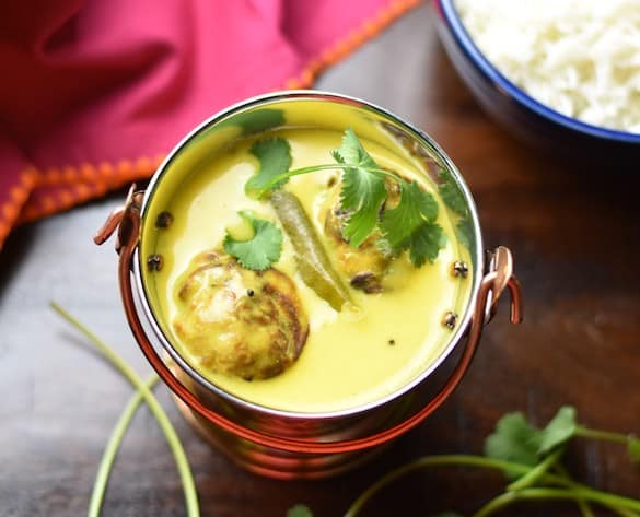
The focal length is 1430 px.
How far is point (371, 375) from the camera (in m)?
0.49
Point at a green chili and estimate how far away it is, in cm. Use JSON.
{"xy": [309, 250], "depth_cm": 50.0}
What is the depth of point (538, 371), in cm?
57.4
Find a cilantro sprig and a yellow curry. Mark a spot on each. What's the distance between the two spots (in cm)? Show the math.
Cilantro sprig: at (361, 196), depth: about 48.0 cm
Yellow curry: at (322, 331), depth: about 49.4 cm
Offset across the image: about 4.8 cm
Depth offset = 49.4 - 48.0 = 1.4 cm
Distance = sqrt(offset across the image^2 + depth offset^2) = sqrt(4.8^2 + 1.4^2) = 5.0 cm
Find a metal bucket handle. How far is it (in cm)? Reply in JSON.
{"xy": [150, 352], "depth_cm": 48.6}
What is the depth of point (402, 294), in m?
0.50
